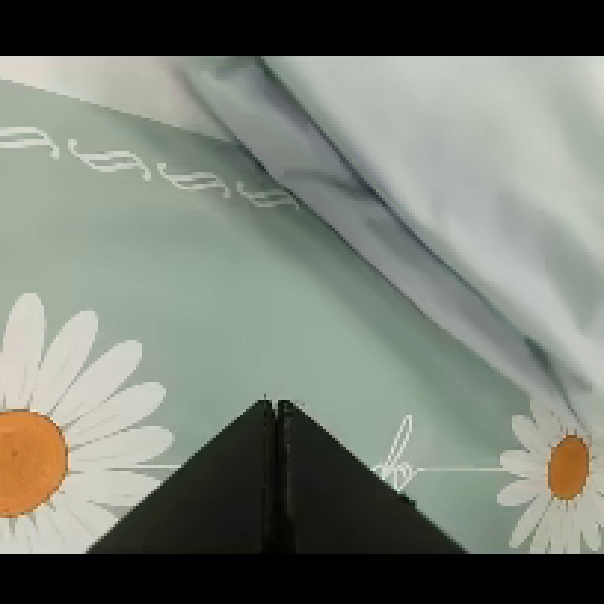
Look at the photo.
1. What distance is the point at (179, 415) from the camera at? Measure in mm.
about 284 mm
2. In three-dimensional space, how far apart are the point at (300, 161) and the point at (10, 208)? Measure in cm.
about 12.2 cm
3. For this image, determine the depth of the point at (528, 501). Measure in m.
about 0.402 m
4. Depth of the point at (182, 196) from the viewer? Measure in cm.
about 28.3 cm
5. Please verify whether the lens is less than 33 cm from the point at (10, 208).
yep
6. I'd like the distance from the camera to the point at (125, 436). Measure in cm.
about 27.2 cm
